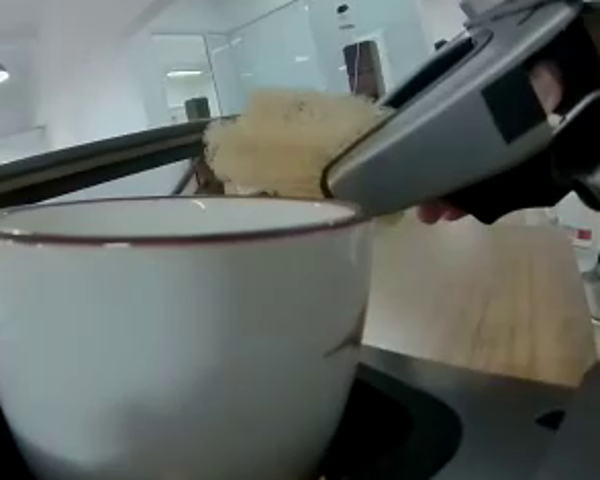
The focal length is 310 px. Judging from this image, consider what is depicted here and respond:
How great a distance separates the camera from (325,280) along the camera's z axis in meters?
0.060

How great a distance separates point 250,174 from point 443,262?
513 millimetres

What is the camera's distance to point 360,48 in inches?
64.22

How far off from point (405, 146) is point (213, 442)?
93 mm

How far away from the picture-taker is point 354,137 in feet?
0.404

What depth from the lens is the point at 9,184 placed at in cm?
33.6

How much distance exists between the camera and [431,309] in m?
0.450

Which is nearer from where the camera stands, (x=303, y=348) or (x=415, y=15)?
(x=303, y=348)

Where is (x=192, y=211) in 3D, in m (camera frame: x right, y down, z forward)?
(-0.035, -0.009, 0.099)

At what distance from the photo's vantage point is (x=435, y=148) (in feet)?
0.311

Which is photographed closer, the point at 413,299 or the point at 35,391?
the point at 35,391

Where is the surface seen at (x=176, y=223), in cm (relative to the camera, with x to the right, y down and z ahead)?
(-4.0, -0.5, 9.6)

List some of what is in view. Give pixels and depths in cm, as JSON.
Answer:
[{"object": "sponge", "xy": [282, 144], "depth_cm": 11.8}]

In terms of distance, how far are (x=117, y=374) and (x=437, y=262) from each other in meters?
0.582

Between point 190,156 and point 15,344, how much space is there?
2.298 ft

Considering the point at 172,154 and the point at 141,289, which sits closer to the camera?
the point at 141,289

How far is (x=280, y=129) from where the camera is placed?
119mm

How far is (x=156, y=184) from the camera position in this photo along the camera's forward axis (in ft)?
6.850
